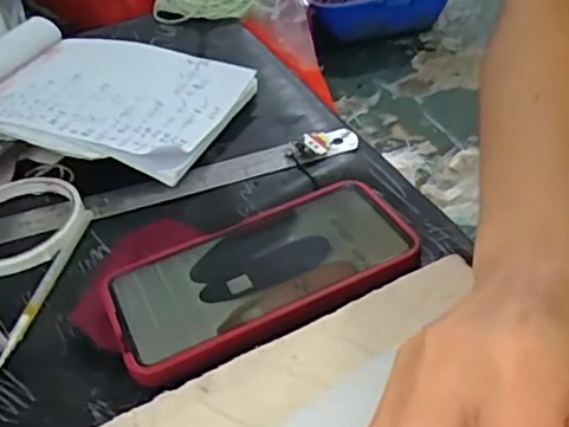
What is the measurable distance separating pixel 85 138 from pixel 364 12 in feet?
6.454

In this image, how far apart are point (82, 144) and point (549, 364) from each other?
0.366 meters

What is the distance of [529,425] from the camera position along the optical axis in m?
0.171

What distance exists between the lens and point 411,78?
2155mm

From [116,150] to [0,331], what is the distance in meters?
0.147

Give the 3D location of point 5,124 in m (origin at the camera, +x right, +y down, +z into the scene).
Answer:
(-0.198, -0.063, 0.482)

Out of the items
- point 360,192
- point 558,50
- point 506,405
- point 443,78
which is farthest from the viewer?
point 443,78

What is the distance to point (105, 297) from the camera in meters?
0.364

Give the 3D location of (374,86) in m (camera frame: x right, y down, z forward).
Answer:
(0.291, -0.410, 2.122)

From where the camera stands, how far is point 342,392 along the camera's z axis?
0.833ft

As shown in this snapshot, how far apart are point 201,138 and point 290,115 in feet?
0.242

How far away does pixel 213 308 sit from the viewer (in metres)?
0.344

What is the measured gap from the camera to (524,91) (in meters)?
0.314

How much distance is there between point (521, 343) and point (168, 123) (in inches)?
13.93

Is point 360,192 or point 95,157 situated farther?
point 95,157

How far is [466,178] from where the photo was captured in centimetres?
167.2

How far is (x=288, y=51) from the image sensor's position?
2.458 feet

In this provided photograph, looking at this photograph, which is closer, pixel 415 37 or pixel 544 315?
pixel 544 315

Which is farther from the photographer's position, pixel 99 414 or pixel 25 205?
pixel 25 205

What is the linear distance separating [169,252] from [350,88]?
1.806 metres

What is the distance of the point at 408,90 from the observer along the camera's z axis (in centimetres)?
210.4

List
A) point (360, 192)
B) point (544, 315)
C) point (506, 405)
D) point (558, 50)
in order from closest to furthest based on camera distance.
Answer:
point (506, 405), point (544, 315), point (558, 50), point (360, 192)

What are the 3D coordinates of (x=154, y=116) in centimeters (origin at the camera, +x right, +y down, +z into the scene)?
(-9.5, -7.2, 49.2)
